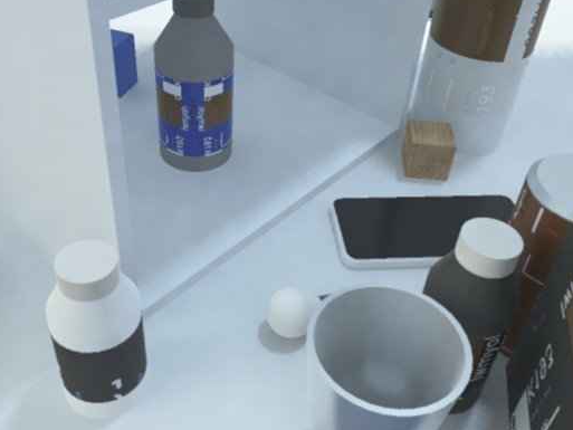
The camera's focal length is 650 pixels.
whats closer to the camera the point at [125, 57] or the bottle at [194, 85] The bottle at [194, 85]
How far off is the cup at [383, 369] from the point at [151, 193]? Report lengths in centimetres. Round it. 23 centimetres
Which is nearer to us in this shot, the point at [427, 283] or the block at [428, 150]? The point at [427, 283]
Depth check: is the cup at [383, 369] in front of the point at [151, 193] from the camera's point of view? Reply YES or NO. YES
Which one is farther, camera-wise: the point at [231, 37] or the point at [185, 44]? The point at [231, 37]
